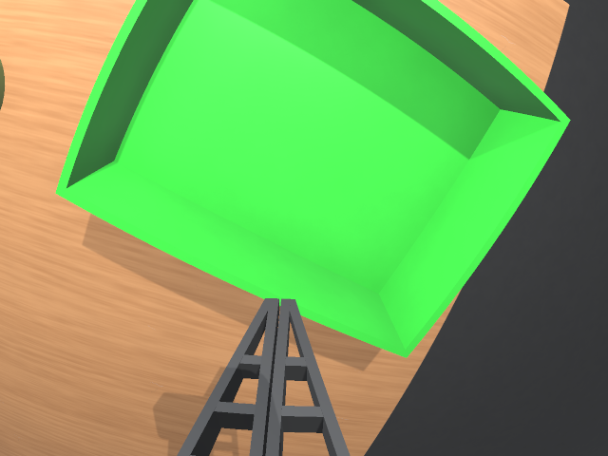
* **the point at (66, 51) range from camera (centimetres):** 25
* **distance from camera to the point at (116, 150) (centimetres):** 28
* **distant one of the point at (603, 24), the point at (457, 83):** point at (603, 24)
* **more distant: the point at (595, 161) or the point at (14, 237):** point at (595, 161)
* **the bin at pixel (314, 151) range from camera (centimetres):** 30
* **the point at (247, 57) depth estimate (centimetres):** 27
